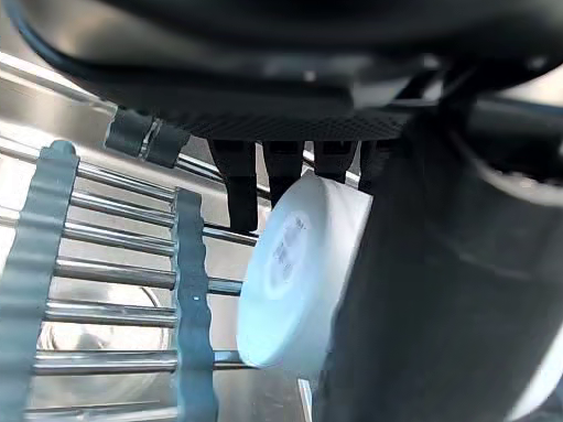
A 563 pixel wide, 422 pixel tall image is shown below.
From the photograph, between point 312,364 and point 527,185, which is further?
point 312,364

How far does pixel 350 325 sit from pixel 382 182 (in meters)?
0.03

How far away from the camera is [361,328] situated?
5.9 cm

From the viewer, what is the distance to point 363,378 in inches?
2.33

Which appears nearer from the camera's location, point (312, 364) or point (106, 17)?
point (106, 17)

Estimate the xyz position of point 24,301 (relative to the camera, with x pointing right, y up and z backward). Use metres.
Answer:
(-0.084, -0.030, -0.111)

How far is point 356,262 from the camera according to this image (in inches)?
2.47

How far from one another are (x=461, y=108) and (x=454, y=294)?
2.7 cm

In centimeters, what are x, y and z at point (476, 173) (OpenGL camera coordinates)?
(2.6, 0.5, -4.3)

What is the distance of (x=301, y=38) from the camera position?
45mm

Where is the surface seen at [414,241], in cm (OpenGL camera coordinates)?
(2.1, -0.5, -5.0)

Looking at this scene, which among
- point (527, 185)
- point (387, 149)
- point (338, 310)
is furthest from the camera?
point (387, 149)

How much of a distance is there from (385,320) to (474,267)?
18mm

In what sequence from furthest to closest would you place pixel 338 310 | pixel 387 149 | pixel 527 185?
pixel 387 149, pixel 338 310, pixel 527 185

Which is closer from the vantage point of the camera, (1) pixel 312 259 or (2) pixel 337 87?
(2) pixel 337 87

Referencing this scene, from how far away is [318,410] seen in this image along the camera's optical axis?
71mm

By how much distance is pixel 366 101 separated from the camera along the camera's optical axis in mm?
53

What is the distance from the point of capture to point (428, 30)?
42 mm

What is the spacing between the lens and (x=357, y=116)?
60 millimetres

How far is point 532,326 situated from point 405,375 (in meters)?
0.02

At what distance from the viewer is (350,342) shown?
62 millimetres

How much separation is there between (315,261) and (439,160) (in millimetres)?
40

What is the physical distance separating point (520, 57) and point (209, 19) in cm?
4.1
